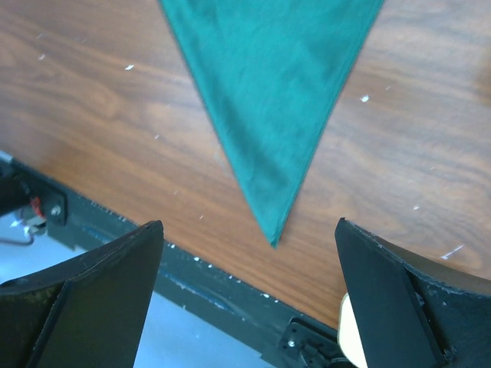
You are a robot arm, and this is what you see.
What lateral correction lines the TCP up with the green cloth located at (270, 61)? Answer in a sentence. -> The off-center distance of the green cloth from the gripper centerline is 2.0 cm to the right.
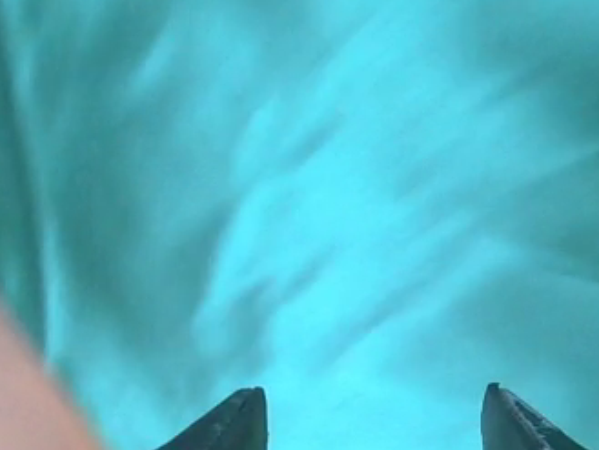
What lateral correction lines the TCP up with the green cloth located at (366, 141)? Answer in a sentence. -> The off-center distance of the green cloth from the gripper centerline is 0.2 cm to the left.
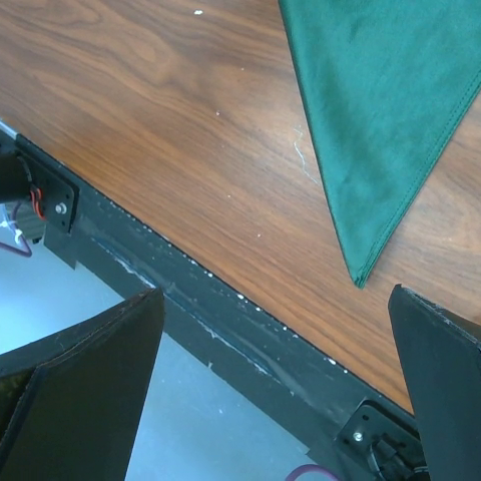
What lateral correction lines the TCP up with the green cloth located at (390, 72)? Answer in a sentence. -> The off-center distance of the green cloth from the gripper centerline is 8.4 cm to the right.
